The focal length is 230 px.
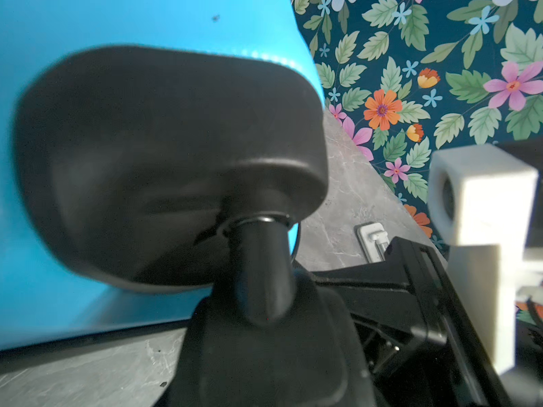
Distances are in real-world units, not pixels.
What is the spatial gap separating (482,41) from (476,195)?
1.569ft

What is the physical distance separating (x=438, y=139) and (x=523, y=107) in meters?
0.119

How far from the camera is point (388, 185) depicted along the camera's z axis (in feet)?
1.821

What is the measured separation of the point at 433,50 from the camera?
1.346 feet

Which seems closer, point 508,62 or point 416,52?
point 508,62

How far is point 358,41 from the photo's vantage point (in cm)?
48.8

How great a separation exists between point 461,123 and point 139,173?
553mm

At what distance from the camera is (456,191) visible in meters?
0.070

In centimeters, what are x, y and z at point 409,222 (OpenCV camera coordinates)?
(31.2, 4.0, 50.8)

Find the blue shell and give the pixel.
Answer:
(1, 176)

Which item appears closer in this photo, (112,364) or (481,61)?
(112,364)

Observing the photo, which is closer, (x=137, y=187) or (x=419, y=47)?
(x=137, y=187)

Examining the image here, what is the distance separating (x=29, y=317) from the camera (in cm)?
6.6

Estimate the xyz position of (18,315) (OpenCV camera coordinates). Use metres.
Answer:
(-0.071, 0.029, 0.064)

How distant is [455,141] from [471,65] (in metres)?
0.121

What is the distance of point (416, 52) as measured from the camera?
16.89 inches

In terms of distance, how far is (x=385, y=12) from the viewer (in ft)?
1.429

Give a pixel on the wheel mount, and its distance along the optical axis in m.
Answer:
(171,159), 0.047 m

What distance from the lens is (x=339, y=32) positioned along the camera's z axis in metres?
0.506
